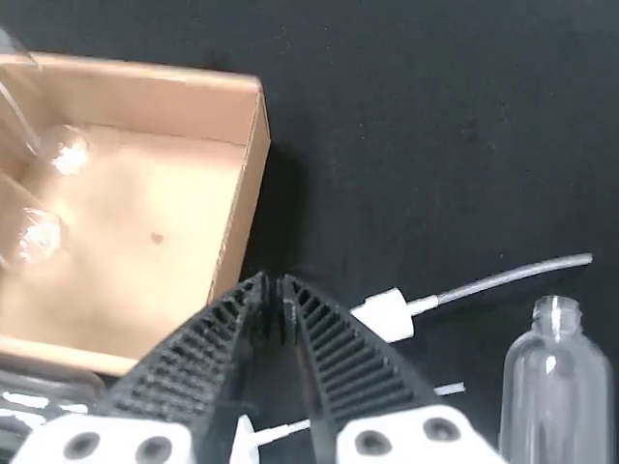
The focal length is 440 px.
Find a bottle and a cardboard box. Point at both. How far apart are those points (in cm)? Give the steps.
Bottle: at (557, 387), depth: about 17.8 cm
Cardboard box: at (158, 208), depth: about 25.8 cm
Difference in the image plane: about 20.3 cm
Depth difference = 25.8 - 17.8 = 8.0 cm
Total distance = sqrt(difference in the image plane^2 + depth difference^2) = sqrt(20.3^2 + 8.0^2) = 21.8 cm
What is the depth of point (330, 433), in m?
0.08
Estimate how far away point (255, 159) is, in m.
0.24
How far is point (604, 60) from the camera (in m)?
0.28
